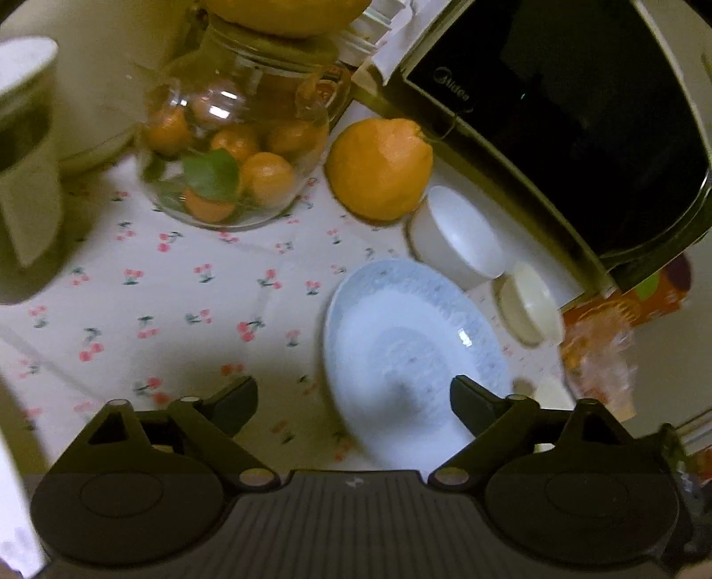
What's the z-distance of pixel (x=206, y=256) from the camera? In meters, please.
Depth: 0.186 meters.

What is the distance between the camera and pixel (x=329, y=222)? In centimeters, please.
I'd say 26.4 centimeters.

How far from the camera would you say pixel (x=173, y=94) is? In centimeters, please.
12.9 centimeters or so.

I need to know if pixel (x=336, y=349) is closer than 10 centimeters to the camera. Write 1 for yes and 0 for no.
0

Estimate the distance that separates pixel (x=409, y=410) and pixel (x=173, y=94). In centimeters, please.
Approximately 23.9 centimeters.

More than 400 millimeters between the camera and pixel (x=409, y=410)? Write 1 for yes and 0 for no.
0

